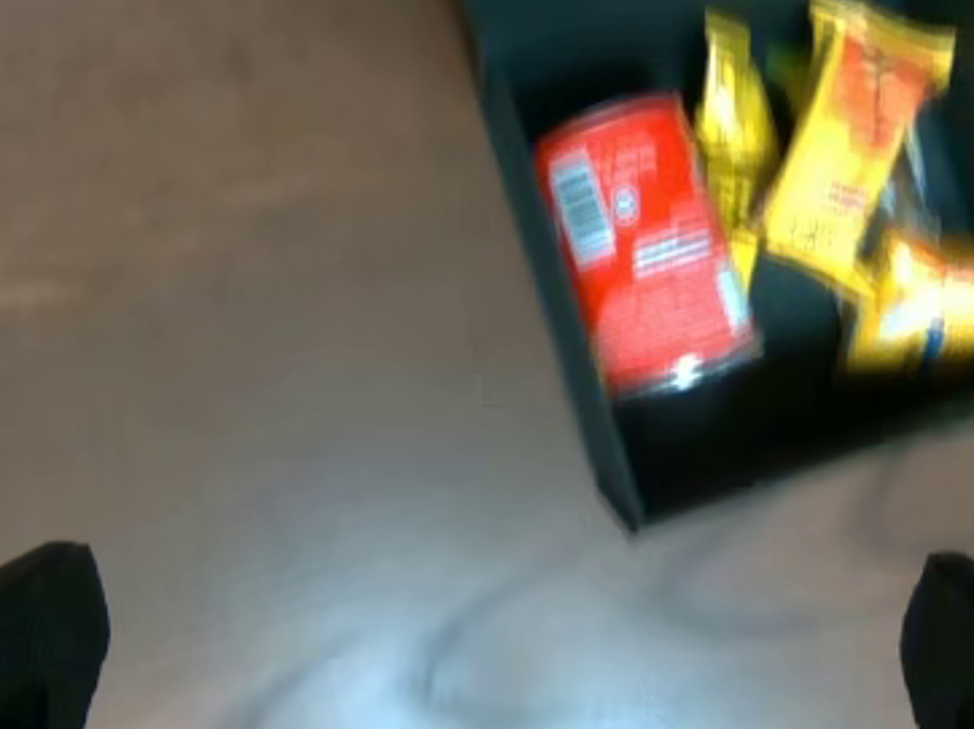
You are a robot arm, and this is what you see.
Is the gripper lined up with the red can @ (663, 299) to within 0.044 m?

Nope.

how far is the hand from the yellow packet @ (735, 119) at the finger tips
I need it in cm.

29.5 cm.

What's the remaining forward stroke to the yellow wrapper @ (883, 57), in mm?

279 mm.

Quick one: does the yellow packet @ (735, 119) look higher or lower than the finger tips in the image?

Higher.

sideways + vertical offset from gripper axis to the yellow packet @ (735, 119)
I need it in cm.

Right: 9.6 cm, down: 2.5 cm.

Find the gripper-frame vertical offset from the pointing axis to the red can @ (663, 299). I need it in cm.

Down: 7.4 cm.

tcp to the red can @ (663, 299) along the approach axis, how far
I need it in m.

0.214 m.

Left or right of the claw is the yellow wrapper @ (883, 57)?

Right.

